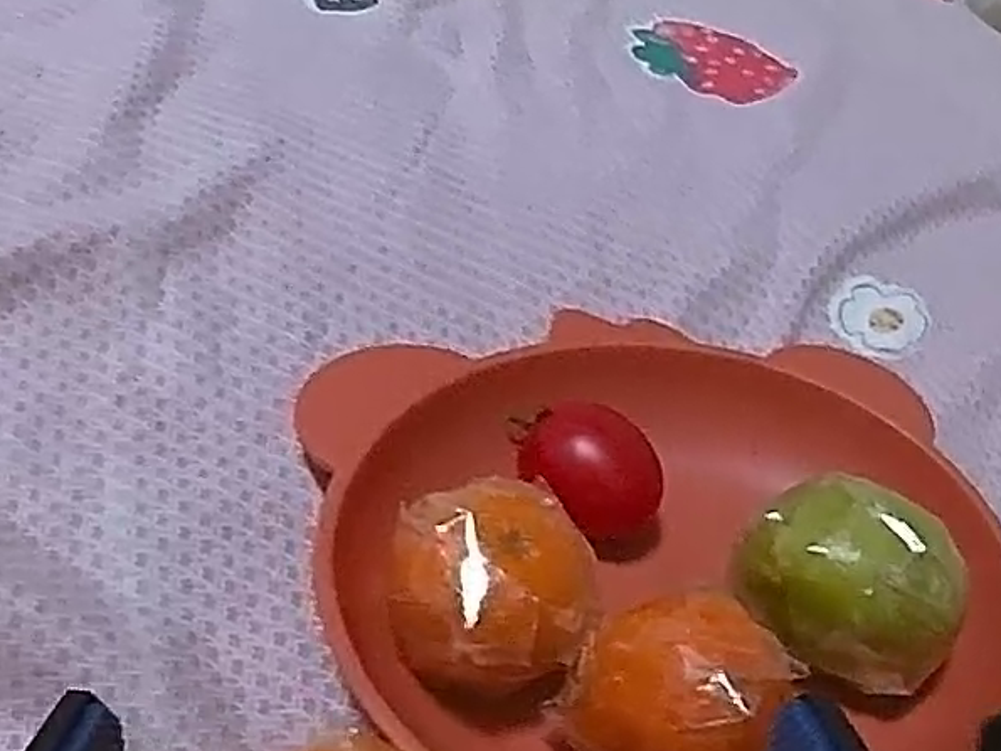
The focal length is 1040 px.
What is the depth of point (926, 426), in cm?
24.5
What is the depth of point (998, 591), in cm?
20.9
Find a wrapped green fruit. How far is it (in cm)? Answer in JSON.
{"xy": [850, 576], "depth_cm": 19.1}
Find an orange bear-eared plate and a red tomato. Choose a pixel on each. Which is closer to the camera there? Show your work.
Orange bear-eared plate: at (796, 404), depth: about 24.8 cm
Red tomato: at (598, 467), depth: about 22.2 cm
Depths: 22.2 < 24.8
Closer to the camera: red tomato
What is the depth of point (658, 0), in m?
0.401
